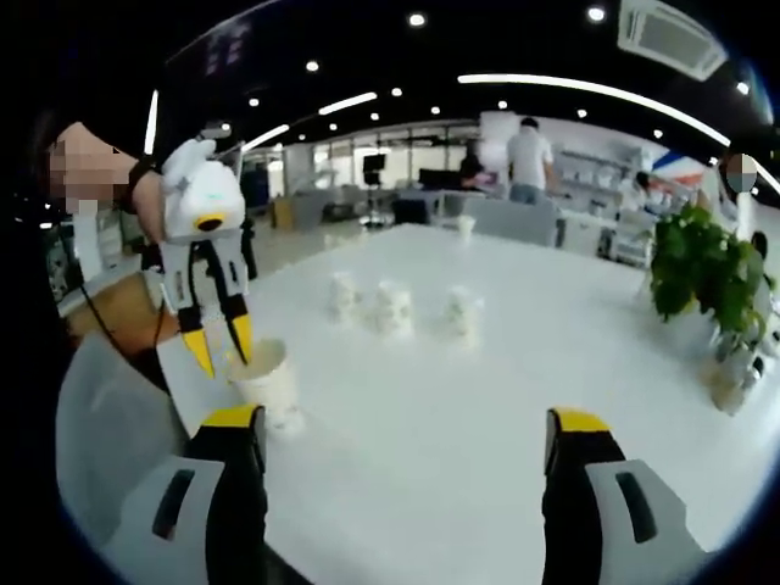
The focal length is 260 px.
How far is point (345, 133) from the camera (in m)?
4.98
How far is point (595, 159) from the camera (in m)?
3.21
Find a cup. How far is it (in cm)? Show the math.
Position in the image: (394, 299)
Edges: (393, 283), (393, 333)
Apparent size = 333 − 283 = 50 px
Actual size ≈ 7.9 cm
Depth = focal length × actual size / apparent size = 260 × 7.9 / 50 = 41.1 cm
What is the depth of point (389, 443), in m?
0.24
